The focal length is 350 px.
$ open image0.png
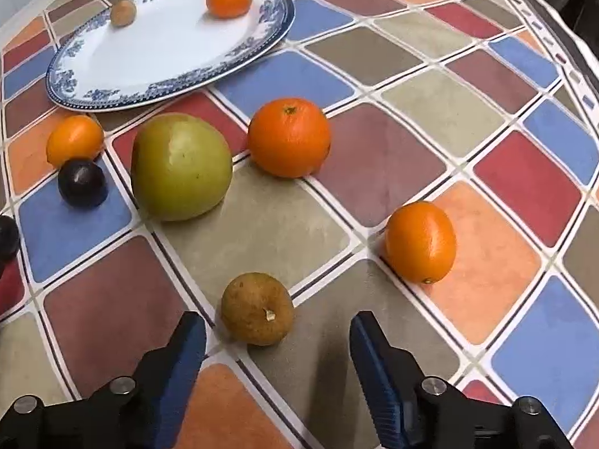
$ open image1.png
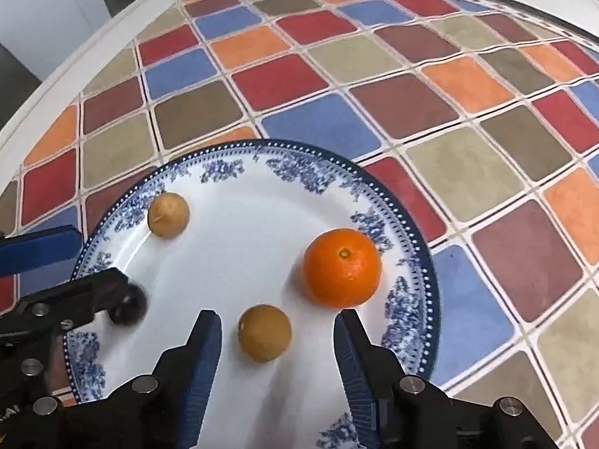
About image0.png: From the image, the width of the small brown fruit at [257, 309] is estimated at 2.8 cm.
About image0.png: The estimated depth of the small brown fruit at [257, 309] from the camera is 12.2 cm.
